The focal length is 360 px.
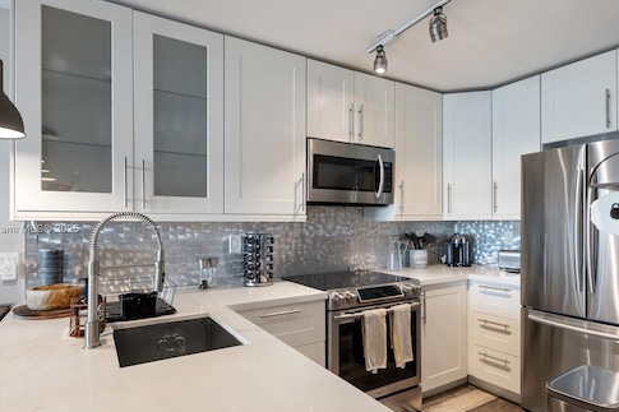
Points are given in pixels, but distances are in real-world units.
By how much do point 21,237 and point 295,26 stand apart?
1813 mm

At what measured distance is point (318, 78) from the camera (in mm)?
2428

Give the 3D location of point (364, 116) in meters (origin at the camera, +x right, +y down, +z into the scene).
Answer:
(0.40, -0.64, 2.61)

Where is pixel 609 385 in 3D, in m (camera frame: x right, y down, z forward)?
(1.22, 0.73, 1.36)

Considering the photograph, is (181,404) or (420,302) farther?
(420,302)

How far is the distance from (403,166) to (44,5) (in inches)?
89.7

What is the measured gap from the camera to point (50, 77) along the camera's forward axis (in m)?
1.72

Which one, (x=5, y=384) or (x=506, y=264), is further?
(x=506, y=264)

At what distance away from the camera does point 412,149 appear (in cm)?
285

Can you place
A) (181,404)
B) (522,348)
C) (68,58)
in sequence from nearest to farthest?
(181,404) → (68,58) → (522,348)

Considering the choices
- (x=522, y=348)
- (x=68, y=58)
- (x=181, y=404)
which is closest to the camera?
(x=181, y=404)

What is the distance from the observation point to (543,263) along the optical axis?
2117 mm

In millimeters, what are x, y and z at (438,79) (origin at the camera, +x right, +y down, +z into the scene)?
(999, -965, 2794)

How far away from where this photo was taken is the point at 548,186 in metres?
2.13

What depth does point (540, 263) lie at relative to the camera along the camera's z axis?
2132 millimetres

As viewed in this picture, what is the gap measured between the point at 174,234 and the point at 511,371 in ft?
7.99

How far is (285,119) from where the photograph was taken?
2.29m

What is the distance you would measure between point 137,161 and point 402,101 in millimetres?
1935

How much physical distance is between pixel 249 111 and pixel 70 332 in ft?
4.69

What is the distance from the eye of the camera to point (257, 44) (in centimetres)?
224

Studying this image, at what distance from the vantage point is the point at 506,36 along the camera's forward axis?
213 centimetres

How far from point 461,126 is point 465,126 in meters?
0.03

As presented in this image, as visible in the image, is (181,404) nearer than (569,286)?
Yes
